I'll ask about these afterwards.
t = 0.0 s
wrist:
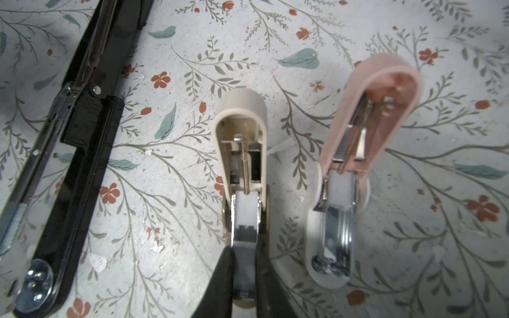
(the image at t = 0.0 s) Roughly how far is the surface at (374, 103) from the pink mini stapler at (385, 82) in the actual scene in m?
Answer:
0.01 m.
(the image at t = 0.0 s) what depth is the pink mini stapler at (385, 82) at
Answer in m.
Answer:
0.07 m.
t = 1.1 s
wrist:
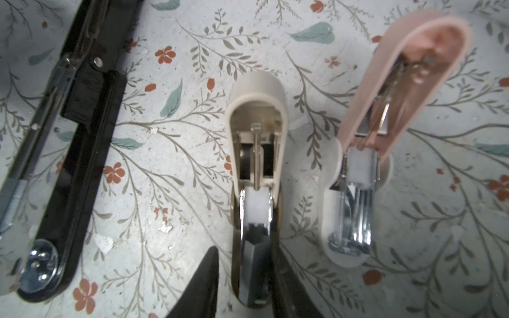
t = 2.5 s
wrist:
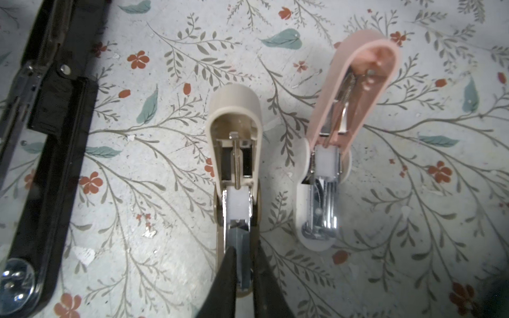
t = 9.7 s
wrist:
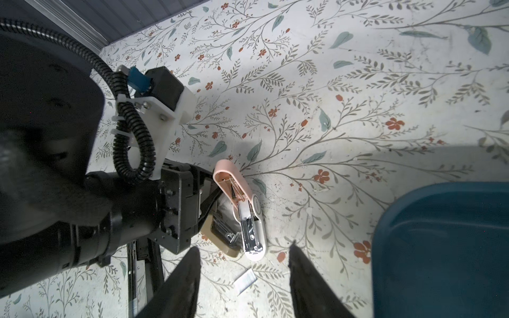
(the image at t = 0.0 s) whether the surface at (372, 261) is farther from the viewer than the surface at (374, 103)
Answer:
Yes.
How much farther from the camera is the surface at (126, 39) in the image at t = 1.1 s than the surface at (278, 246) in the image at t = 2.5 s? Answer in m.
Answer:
0.04 m.
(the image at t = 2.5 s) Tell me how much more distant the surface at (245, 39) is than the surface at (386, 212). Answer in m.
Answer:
0.03 m.
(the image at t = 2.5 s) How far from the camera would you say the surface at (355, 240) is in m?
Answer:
0.12 m.
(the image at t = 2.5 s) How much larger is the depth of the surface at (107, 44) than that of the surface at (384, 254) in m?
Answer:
0.03 m.
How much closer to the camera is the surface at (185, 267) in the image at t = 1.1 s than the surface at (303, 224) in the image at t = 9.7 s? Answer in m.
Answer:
0.08 m.
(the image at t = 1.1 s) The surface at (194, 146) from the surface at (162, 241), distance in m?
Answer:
0.06 m.
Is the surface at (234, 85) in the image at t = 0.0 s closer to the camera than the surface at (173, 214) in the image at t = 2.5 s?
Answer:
No.
